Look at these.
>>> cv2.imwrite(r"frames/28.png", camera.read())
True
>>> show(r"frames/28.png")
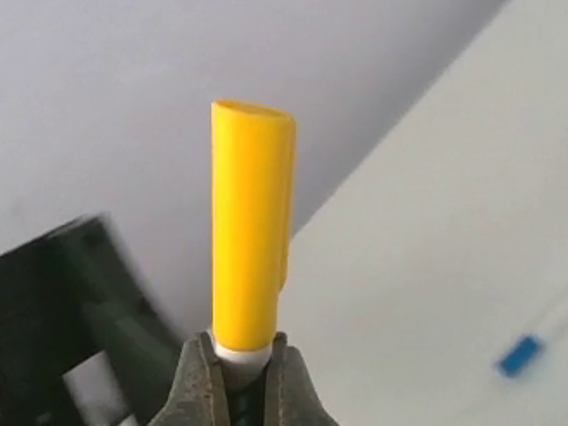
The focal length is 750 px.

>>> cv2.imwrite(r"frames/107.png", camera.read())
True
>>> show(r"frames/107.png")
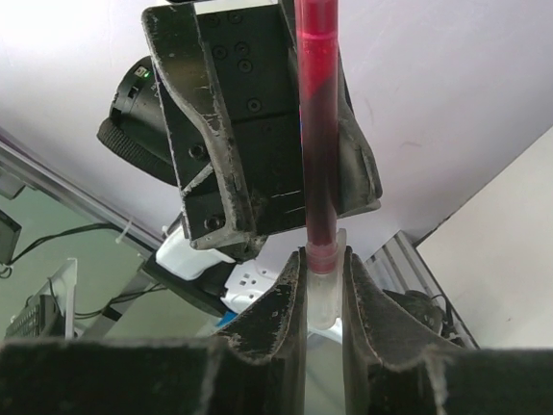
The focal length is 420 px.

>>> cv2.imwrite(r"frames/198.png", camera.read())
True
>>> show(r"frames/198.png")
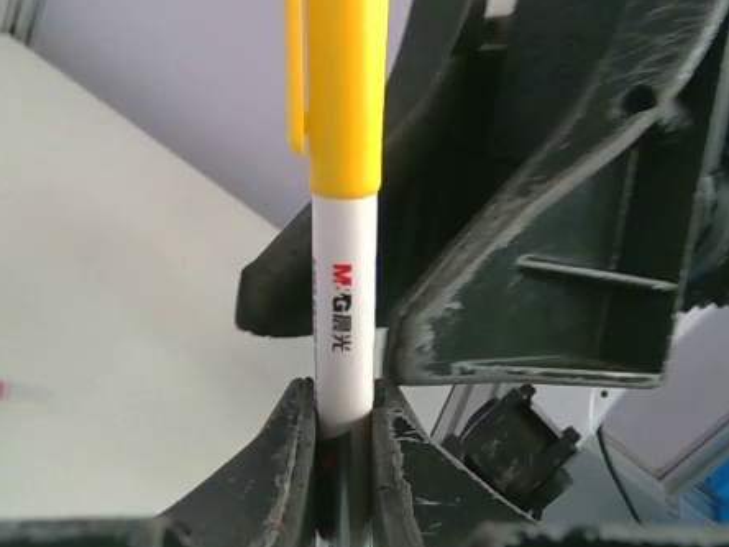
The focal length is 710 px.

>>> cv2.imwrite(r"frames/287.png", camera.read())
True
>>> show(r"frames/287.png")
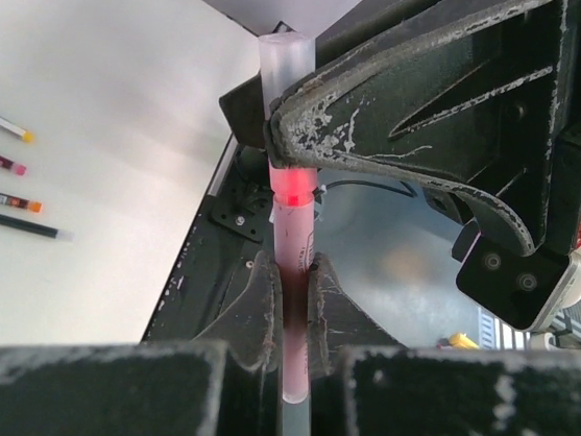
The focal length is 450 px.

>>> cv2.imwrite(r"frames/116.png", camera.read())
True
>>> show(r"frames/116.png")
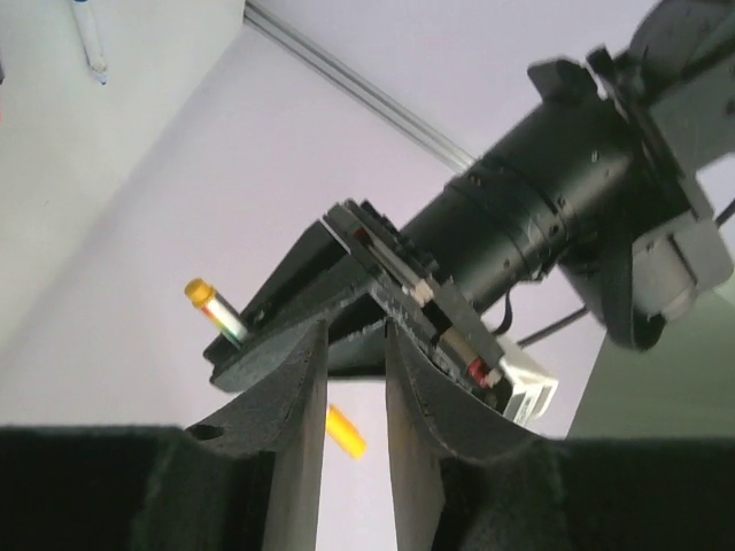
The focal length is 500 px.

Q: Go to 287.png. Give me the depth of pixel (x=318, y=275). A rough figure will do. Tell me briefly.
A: The distance from the camera to pixel (x=318, y=275) is 12 cm.
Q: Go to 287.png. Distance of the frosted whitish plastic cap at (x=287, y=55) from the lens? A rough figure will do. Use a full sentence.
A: In camera coordinates, the frosted whitish plastic cap at (x=287, y=55) has a depth of 10 cm.
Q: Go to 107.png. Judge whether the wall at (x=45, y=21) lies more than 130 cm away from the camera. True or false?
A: False.
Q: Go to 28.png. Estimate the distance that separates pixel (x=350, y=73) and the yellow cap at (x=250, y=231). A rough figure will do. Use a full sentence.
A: In the real scene, pixel (x=350, y=73) and the yellow cap at (x=250, y=231) are separated by 74 cm, point to point.
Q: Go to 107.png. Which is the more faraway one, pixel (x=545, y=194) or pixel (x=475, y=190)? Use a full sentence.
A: Between pixel (x=545, y=194) and pixel (x=475, y=190), the greater distance from the camera belongs to pixel (x=475, y=190).
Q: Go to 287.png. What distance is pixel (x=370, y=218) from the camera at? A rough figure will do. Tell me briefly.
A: The camera sees pixel (x=370, y=218) at a depth of 67 cm.
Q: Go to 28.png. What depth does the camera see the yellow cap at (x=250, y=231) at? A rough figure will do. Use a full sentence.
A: The camera depth at the yellow cap at (x=250, y=231) is 12 cm.
